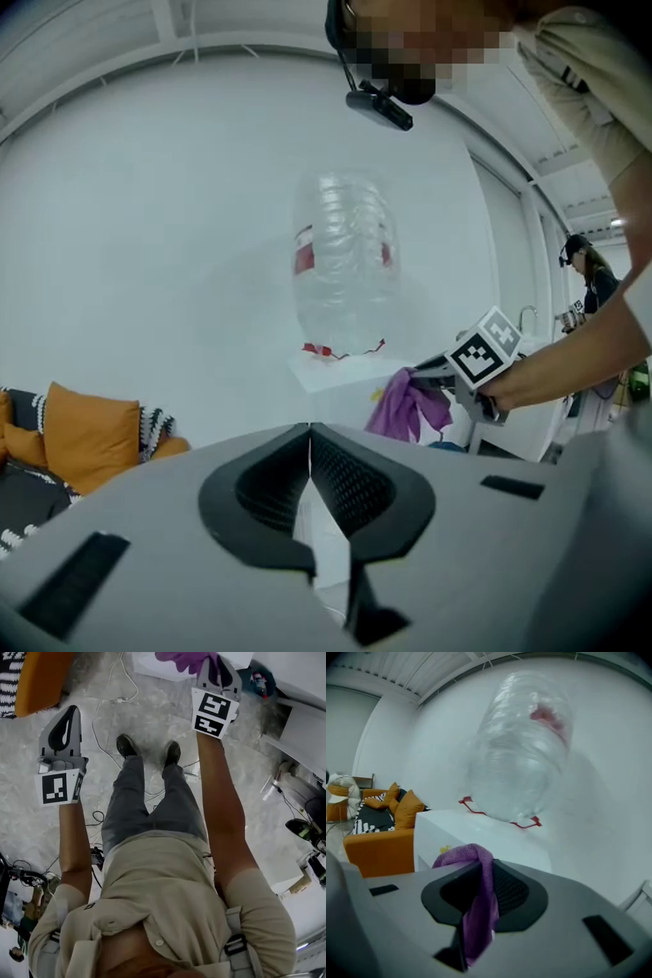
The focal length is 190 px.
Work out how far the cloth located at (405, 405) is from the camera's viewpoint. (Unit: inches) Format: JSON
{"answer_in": 14.1}
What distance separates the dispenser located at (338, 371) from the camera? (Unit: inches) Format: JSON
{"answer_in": 15.2}
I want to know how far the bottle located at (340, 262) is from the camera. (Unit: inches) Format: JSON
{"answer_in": 15.1}
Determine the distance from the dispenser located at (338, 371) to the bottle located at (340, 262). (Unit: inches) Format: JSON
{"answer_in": 8.8}
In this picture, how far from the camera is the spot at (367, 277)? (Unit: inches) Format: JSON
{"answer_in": 15.5}
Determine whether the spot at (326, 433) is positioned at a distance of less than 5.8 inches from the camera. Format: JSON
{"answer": true}
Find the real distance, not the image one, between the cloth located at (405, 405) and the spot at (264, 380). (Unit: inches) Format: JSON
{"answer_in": 18.8}
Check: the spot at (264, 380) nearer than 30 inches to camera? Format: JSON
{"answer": true}
